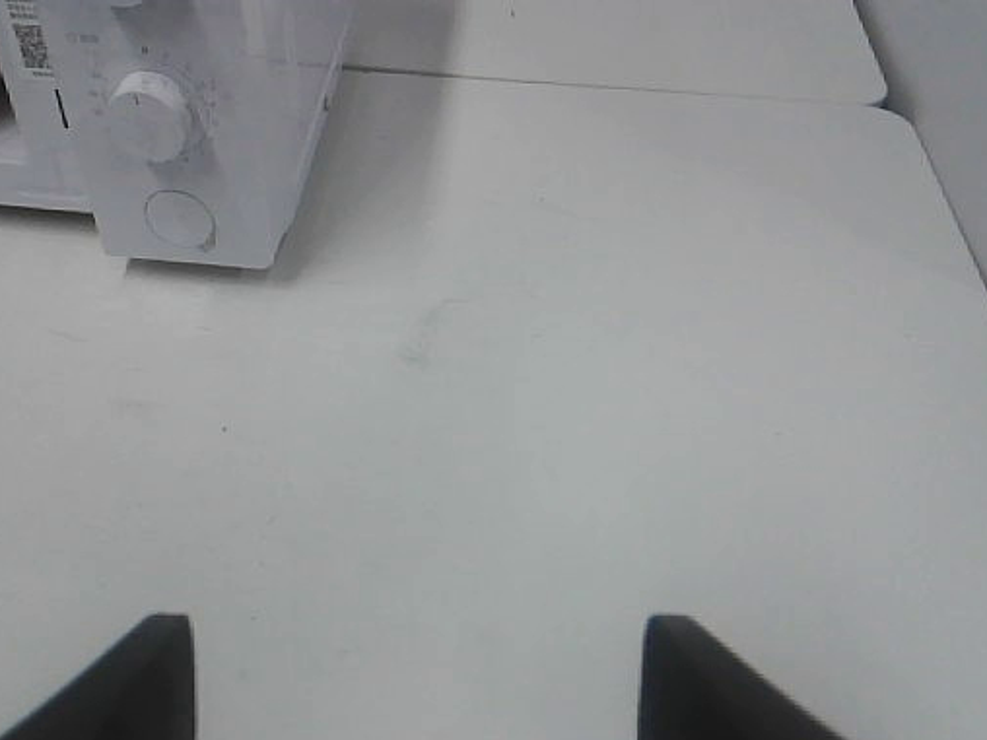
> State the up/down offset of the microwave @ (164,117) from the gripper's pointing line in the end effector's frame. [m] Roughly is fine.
I'd say 0.05 m up.
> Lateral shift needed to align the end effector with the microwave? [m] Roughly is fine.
Estimate: 0.11 m left.
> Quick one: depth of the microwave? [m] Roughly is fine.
It's about 0.44 m away.
